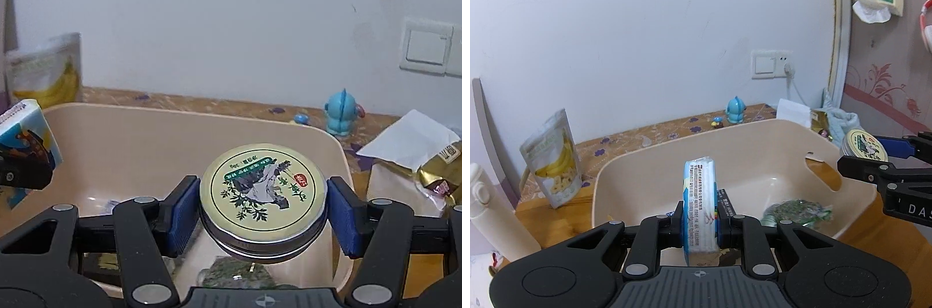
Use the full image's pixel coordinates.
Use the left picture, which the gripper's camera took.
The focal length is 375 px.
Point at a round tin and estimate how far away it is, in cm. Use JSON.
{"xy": [263, 193], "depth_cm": 12.8}
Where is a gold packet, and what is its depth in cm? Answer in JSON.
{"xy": [453, 170], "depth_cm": 37.0}
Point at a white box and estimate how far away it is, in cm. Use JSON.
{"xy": [408, 143], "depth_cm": 41.6}
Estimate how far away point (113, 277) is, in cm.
26.0
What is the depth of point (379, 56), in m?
0.620
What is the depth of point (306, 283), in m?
0.297
